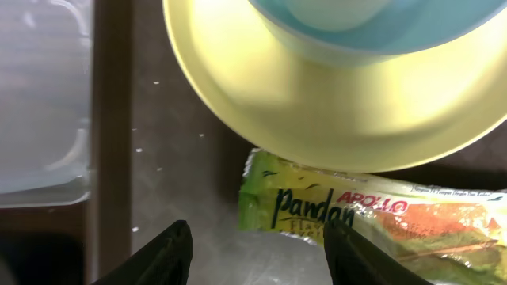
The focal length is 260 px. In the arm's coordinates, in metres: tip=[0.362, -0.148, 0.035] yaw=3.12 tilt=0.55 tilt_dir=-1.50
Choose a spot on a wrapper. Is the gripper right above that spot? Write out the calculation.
Wrapper: pixel (372, 218)
Spot straight below the gripper: (257, 215)
Error right in the picture ≈ 0.058 m
Error up in the picture ≈ -0.001 m
Picture right, in the arm's axes = (cos(yaw), sin(yaw)) = (cos(3.12), sin(3.12)) = (-1.000, 0.022)
Picture up, in the arm's axes = (-sin(yaw), cos(yaw)) = (-0.022, -1.000)
Move = error right * picture right + error up * picture up = 0.058 * (-1.000, 0.022) + (-0.001) * (-0.022, -1.000) = (-0.058, 0.002) m
Target = tip + move = (0.362, -0.148) + (-0.058, 0.002) = (0.304, -0.146) m
Distance to move = sqrt((-0.058)^2 + 0.002^2) = 0.058 m
Lined up (within 0.02 m)? 0.058 >= 0.02, so no
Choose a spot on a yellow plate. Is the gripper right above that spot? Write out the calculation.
Yellow plate: pixel (317, 119)
Spot straight below the gripper: (257, 215)
Error right in the picture ≈ 0.030 m
Error up in the picture ≈ 0.050 m
Picture right, in the arm's axes = (cos(yaw), sin(yaw)) = (cos(3.12), sin(3.12)) = (-1.000, 0.022)
Picture up, in the arm's axes = (-sin(yaw), cos(yaw)) = (-0.022, -1.000)
Move = error right * picture right + error up * picture up = 0.030 * (-1.000, 0.022) + 0.050 * (-0.022, -1.000) = (-0.031, -0.049) m
Target = tip + move = (0.362, -0.148) + (-0.031, -0.049) = (0.331, -0.197) m
Distance to move = sqrt((-0.031)^2 + (-0.049)^2) = 0.058 m
Lined up (within 0.02 m)? 0.058 >= 0.02, so no
